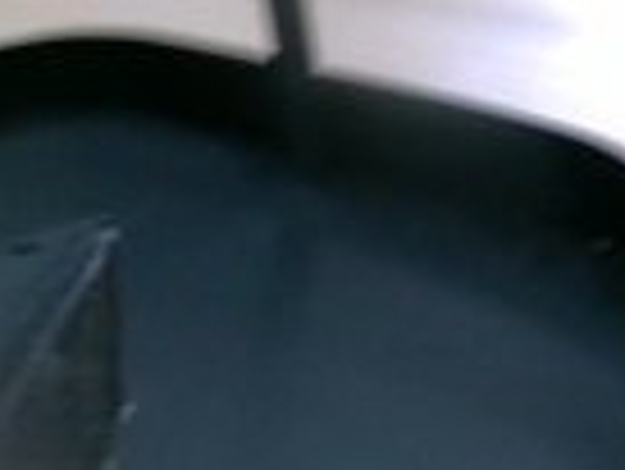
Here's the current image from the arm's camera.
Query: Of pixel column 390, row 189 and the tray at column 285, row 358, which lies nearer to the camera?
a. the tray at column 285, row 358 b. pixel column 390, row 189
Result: a. the tray at column 285, row 358
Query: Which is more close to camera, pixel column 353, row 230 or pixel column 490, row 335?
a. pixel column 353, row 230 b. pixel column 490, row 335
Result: b. pixel column 490, row 335
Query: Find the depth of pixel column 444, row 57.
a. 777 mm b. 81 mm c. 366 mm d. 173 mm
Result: c. 366 mm
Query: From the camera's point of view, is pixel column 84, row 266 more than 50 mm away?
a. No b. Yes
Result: b. Yes
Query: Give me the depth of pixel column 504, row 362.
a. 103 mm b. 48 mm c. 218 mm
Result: c. 218 mm
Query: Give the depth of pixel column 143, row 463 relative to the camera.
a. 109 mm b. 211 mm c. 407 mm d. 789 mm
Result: b. 211 mm
